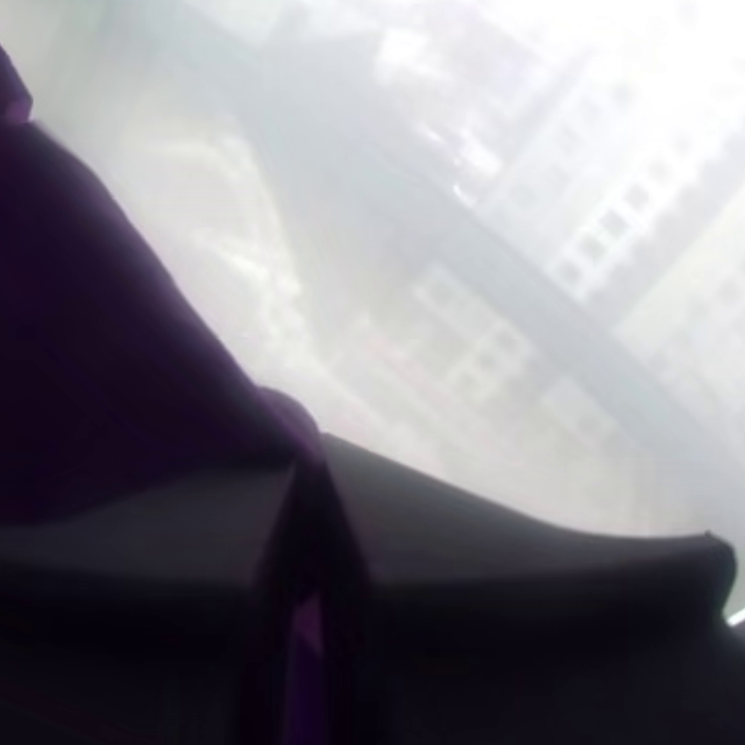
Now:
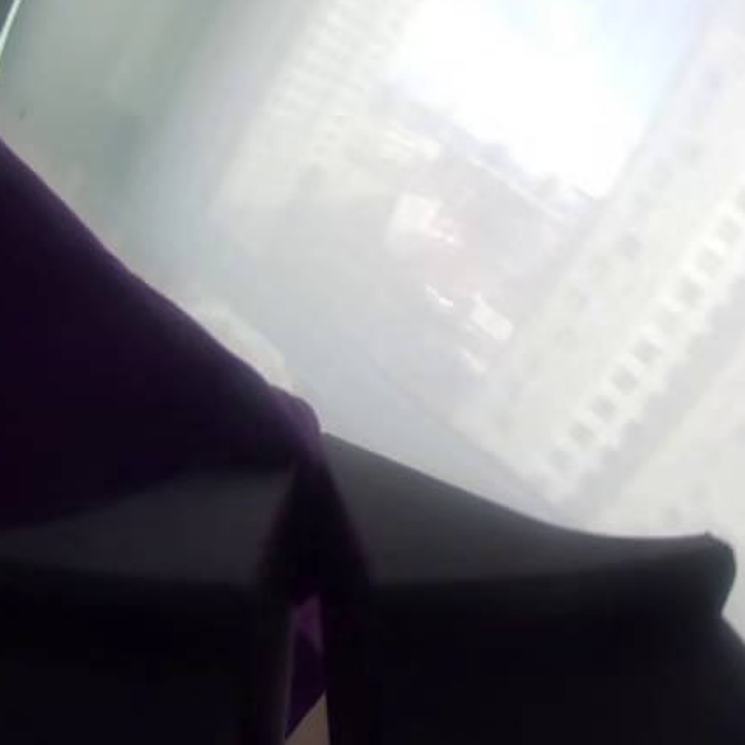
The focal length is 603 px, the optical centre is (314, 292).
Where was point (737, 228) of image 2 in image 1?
[732, 88]
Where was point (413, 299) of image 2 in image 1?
[397, 127]
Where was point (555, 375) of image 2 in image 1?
[541, 211]
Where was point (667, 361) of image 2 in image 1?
[656, 208]
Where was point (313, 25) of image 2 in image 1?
out of view
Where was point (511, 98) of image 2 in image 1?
out of view
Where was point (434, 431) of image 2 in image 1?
[413, 265]
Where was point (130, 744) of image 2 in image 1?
on the gripper
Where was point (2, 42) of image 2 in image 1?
out of view
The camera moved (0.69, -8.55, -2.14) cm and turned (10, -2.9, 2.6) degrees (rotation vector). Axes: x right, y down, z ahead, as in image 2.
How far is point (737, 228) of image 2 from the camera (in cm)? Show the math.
Same point in image 1: (732, 88)
Lens distortion: too large to triangulate
Estimated depth ≈ 52.7 cm
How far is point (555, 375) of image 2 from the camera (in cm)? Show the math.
Same point in image 1: (541, 211)
Lens distortion: too large to triangulate
Estimated depth ≈ 63.8 cm
